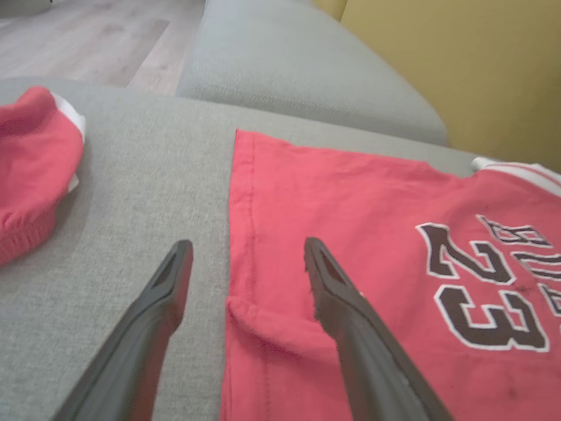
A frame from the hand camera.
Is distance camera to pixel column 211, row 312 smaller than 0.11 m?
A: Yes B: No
B
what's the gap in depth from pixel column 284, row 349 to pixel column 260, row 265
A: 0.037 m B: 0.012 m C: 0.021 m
A
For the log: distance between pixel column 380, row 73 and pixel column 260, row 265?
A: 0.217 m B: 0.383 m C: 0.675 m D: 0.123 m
C
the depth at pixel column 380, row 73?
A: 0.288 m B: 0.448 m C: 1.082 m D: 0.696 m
D
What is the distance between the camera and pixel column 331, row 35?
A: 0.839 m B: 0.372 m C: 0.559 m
A
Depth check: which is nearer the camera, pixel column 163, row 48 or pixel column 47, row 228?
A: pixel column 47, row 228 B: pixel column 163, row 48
A
